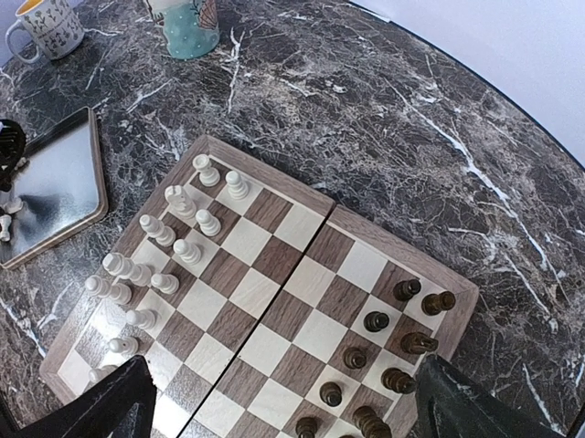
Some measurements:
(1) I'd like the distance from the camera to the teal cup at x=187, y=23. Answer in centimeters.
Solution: Estimated at 30.9cm.
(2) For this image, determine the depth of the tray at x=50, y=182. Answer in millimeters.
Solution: About 310mm.
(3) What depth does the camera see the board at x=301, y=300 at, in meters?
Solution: The camera is 0.226m from the board at x=301, y=300.
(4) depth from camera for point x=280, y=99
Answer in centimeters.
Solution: It's roughly 32.9cm from the lens.
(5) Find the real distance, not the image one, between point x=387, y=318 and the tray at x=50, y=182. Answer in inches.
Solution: It's about 15.3in.
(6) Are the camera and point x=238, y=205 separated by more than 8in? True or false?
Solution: True.
